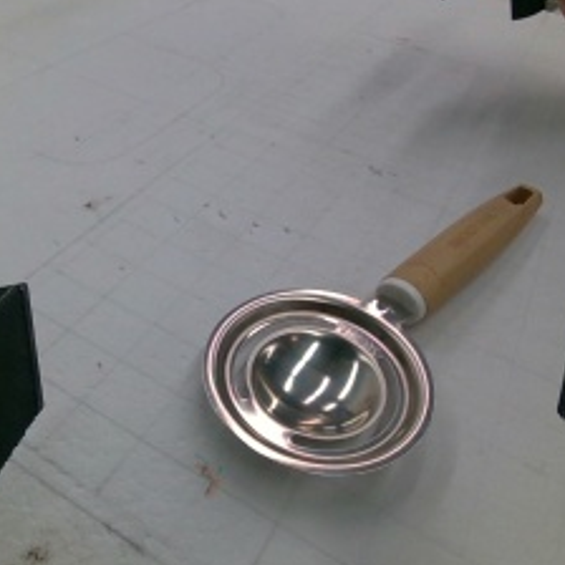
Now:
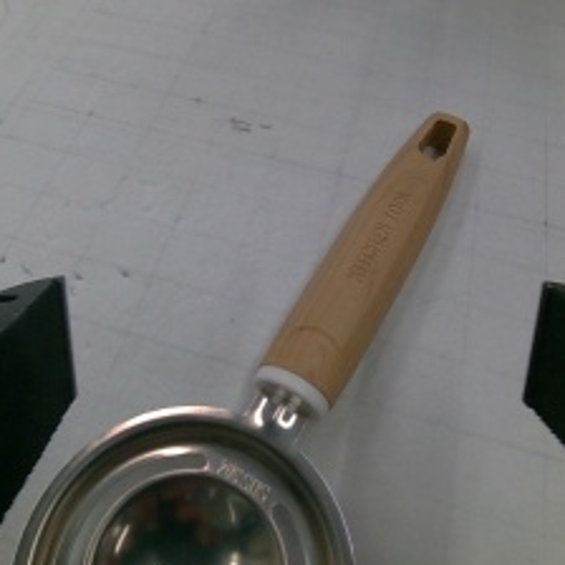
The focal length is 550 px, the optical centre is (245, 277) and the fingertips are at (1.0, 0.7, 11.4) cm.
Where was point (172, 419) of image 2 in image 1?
[317, 297]
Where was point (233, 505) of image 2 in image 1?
[351, 356]
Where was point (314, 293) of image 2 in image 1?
[423, 250]
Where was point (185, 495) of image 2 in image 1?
[319, 343]
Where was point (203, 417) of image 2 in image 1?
[338, 299]
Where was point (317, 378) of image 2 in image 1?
[421, 289]
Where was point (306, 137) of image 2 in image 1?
[422, 185]
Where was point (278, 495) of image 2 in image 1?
[384, 355]
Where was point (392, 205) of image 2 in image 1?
[482, 218]
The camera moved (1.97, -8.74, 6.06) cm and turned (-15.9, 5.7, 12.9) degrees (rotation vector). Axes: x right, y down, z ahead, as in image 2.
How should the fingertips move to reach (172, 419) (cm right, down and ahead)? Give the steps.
In image 1: (317, 297)
Lens distortion: small
With the camera's turn undone = (317, 297) rotated by (15.9, -5.7, -12.9) degrees = (249, 132)
Shift in y = 132 - 419 = -287 px
Pixels from centre = 132 - 277 = -145 px
Depth = (focal length * move down - pixels from centre * move ahead) / shift = (550 * (-8.74) - (-145) * 6.06) / (-287) = (-4807 - (-878.7)) / (-287) = -3928.3 / (-287) = 13.7 cm
Right of the camera = (x - centre x) * depth / focal length = (172 - 245) * 13.7 / 550 = -1.8 cm
Down from the camera = (y - centre y) * depth / focal length = (419 - 277) * 13.7 / 550 = 3.5 cm
Offset = (right, down, depth) - fingertips = (-1.8, 3.5, 13.7) - (1.0, 0.7, 11.4) = (-2.8, 2.8, 2.3) cm
Is that point where the fingertips would close? no
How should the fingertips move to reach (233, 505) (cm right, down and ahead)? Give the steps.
In image 1: (351, 356)
Lens distortion: small
With the camera's turn undone = (351, 356) rotated by (15.9, -5.7, -12.9) degrees = (293, 184)
Shift in y = 184 - 505 = -321 px
Pixels from centre = 184 - 277 = -93 px
Depth = (focal length * move down - pixels from centre * move ahead) / shift = (550 * (-8.74) - (-93) * 6.06) / (-321) = (-4807 - (-563.58)) / (-321) = -4243.42 / (-321) = 13.2 cm
Right of the camera = (x - centre x) * depth / focal length = (233 - 245) * 13.2 / 550 = -0.3 cm
Down from the camera = (y - centre y) * depth / focal length = (505 - 277) * 13.2 / 550 = 5.5 cm
Offset = (right, down, depth) - fingertips = (-0.3, 5.5, 13.2) - (1.0, 0.7, 11.4) = (-1.3, 4.8, 1.8) cm
Is that point where the fingertips would close? no
